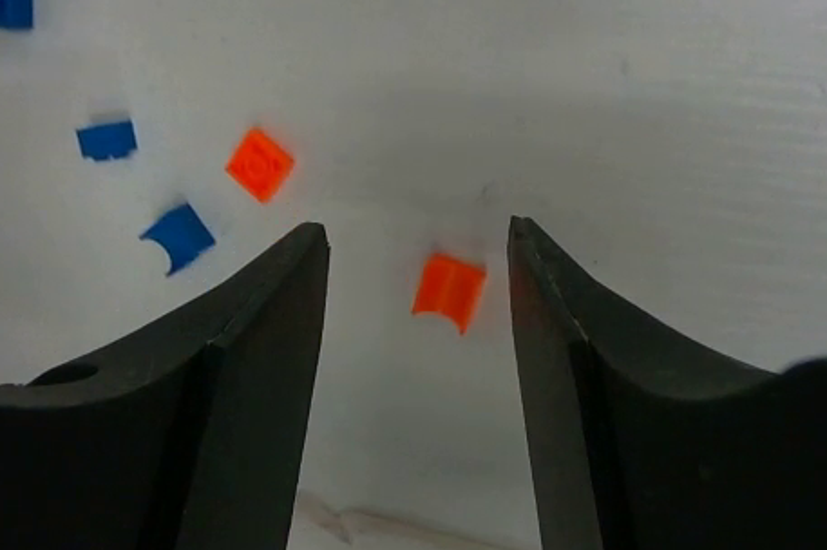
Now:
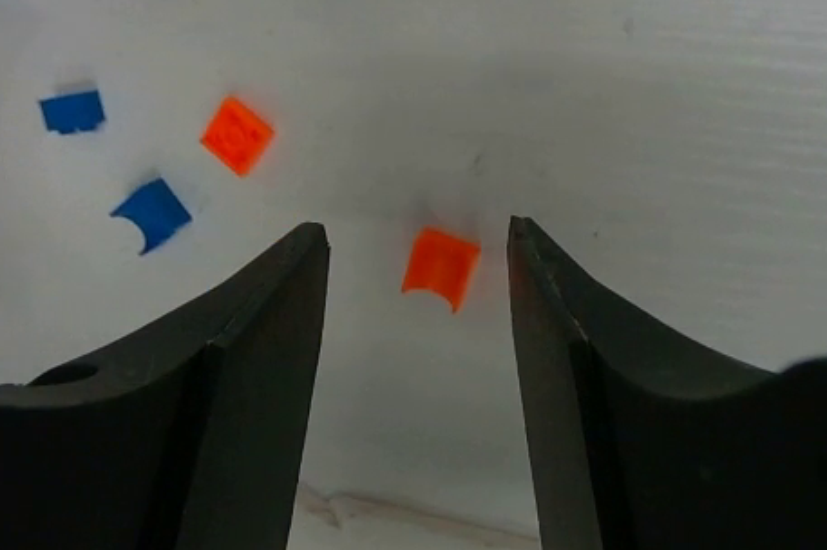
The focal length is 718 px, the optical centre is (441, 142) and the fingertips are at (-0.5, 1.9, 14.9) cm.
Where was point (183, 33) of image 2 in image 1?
[212, 67]
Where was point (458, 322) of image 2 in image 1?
[465, 344]
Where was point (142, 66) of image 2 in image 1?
[172, 97]
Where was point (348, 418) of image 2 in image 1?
[359, 436]
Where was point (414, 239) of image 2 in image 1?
[424, 264]
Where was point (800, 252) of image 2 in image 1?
[790, 280]
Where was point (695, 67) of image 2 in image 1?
[688, 104]
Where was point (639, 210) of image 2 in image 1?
[637, 238]
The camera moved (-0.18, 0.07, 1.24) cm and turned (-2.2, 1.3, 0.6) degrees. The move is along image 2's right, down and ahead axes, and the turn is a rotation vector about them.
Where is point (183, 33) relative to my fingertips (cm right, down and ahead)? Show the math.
Match in image 1: (212, 67)
Lens distortion: small
With the camera's turn undone = (212, 67) rotated by (2.2, -1.3, -0.6) degrees = (192, 41)
Parallax in x = 192 − 183 = 9 px, too small to triangulate
Estimated depth ≈ 19.8 cm
Right of the camera = (x − centre x) × depth / focal length = (183 − 441) × 19.8 / 718 = -7.1 cm
Down from the camera = (y − centre y) × depth / focal length = (33 − 142) × 19.8 / 718 = -3.0 cm
Offset = (right, down, depth) − fingertips = (-7.1, -3.0, 19.8) − (-0.5, 1.9, 14.9) = (-6.6, -4.9, 4.9) cm
Between the fingers? no
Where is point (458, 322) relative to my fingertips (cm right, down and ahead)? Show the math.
Match in image 1: (465, 344)
Lens distortion: small
With the camera's turn undone = (465, 344) rotated by (2.2, -1.3, -0.6) degrees = (450, 314)
Parallax in x = 450 − 458 = -8 px, too small to triangulate
Estimated depth ≈ 19.6 cm
Right of the camera = (x − centre x) × depth / focal length = (458 − 441) × 19.6 / 718 = 0.5 cm
Down from the camera = (y − centre y) × depth / focal length = (322 − 142) × 19.6 / 718 = 4.9 cm
Offset = (right, down, depth) − fingertips = (0.5, 4.9, 19.6) − (-0.5, 1.9, 14.9) = (1.0, 3.0, 4.7) cm
Between the fingers? no
